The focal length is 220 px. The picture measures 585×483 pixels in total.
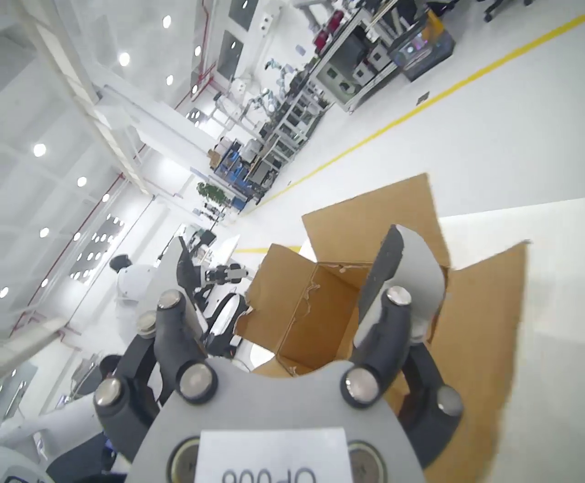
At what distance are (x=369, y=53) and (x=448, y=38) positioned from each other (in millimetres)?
1013

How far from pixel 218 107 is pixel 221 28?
8.265 ft

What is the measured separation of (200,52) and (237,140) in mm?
3036

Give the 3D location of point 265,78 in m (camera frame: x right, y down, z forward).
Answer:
(-0.501, -4.251, 5.856)

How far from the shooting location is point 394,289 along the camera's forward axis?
8.3cm

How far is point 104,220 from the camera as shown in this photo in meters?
6.556

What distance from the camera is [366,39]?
2820mm

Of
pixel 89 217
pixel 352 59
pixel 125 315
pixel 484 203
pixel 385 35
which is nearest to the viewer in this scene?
pixel 125 315

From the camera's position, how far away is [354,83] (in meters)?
2.990

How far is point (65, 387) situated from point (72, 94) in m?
6.767

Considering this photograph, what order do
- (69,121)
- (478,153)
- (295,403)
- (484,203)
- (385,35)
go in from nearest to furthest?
(295,403) → (484,203) → (478,153) → (385,35) → (69,121)

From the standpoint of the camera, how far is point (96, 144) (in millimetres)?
5251

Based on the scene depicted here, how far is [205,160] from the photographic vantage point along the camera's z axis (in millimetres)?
5692

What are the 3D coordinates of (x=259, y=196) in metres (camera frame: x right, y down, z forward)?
(-0.671, -0.993, 5.856)

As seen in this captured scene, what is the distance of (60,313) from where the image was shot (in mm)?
5868

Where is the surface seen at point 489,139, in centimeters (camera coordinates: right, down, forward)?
(116.9, -53.9, 114.9)

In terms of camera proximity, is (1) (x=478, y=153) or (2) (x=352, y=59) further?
(2) (x=352, y=59)

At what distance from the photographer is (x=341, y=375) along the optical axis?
6.0 cm

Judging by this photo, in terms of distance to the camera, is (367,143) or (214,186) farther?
(214,186)

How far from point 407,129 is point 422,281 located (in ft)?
7.495

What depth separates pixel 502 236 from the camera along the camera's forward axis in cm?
35.5

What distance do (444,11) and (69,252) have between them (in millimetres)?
9509

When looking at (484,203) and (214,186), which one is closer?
(484,203)
